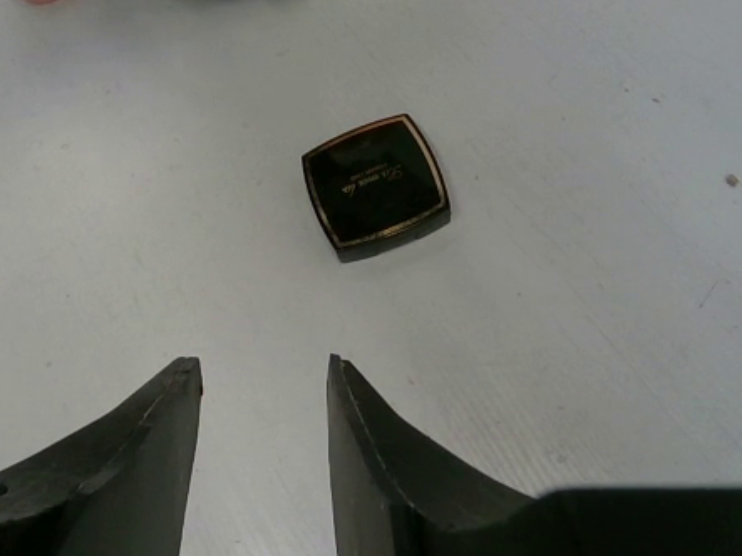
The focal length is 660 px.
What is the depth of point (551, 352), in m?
0.309
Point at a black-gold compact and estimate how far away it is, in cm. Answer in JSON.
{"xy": [377, 188], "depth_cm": 33.6}
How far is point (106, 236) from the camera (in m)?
0.393
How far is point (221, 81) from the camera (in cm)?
40.7
